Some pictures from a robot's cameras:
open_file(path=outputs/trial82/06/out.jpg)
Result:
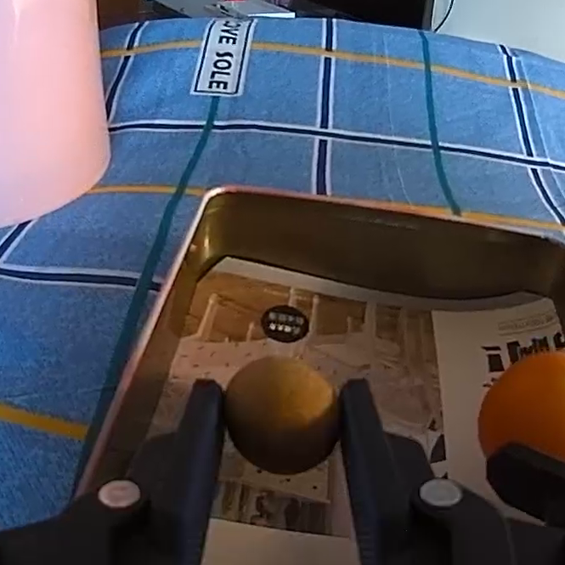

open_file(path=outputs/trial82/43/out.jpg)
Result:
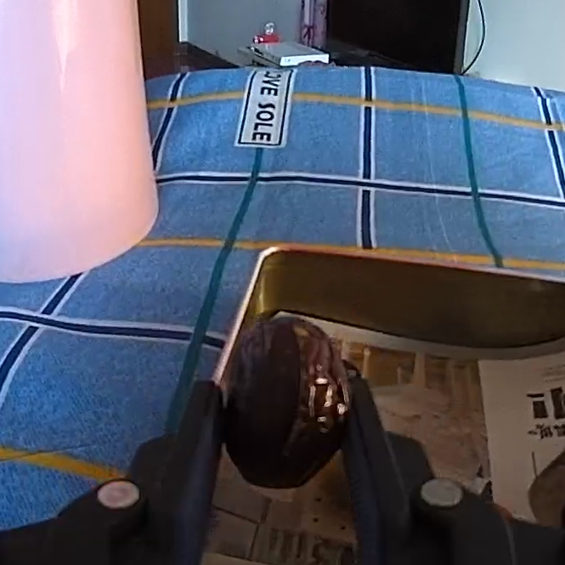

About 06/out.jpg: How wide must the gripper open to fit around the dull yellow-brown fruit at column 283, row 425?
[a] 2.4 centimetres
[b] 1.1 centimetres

[a] 2.4 centimetres

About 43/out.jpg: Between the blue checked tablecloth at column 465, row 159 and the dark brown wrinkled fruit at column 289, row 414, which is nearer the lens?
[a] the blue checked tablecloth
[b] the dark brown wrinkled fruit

[b] the dark brown wrinkled fruit

